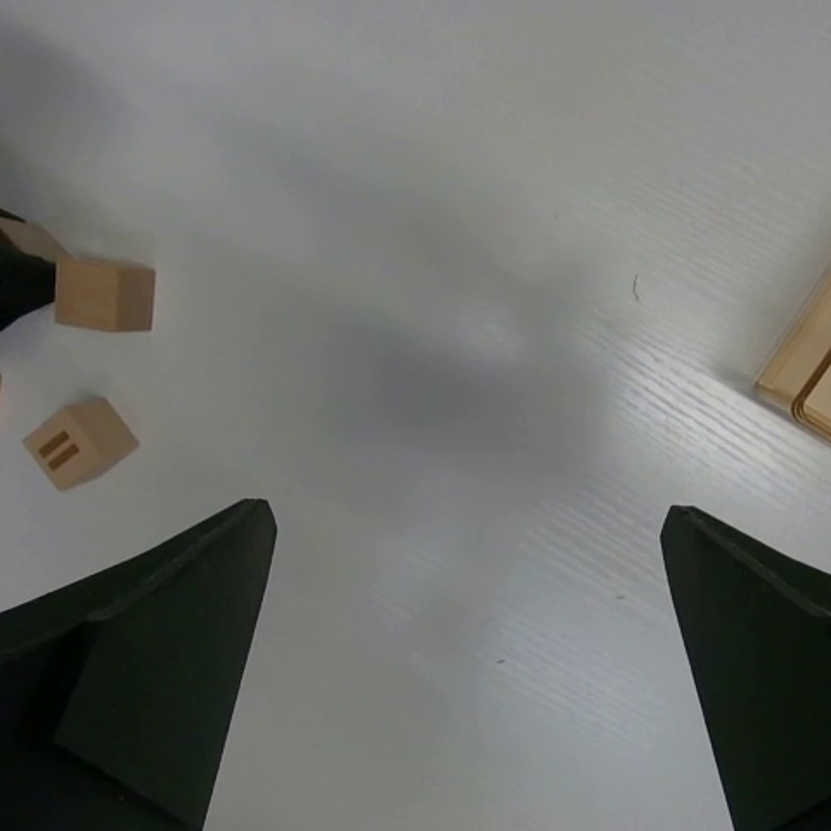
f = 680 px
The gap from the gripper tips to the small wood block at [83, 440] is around 24.1 cm.
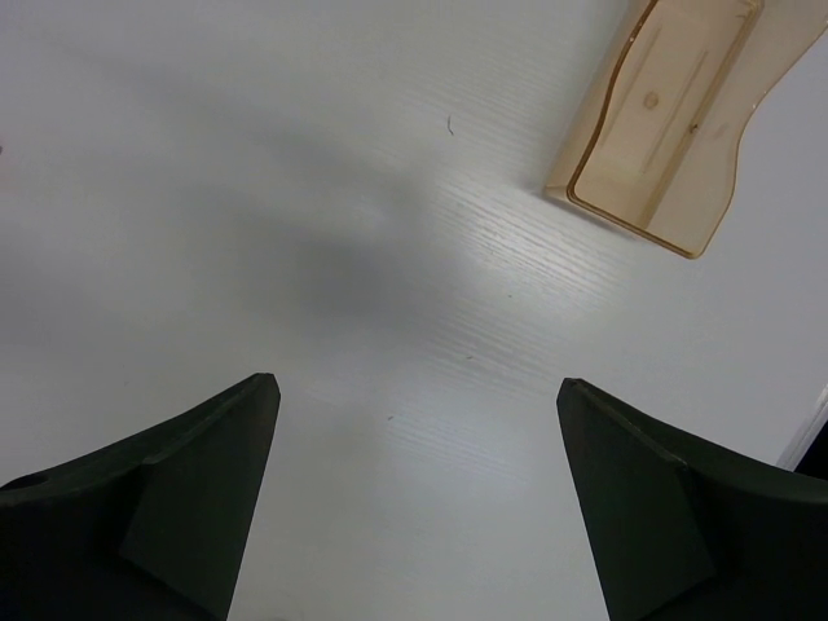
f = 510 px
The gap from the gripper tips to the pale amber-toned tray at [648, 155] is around 24.6 cm.
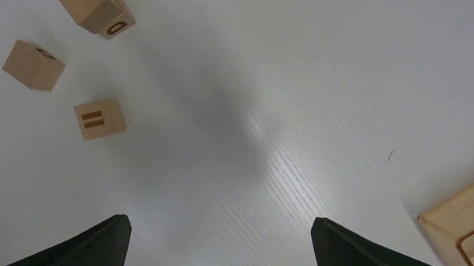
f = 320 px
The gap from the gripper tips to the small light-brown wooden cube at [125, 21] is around 21.1 cm.
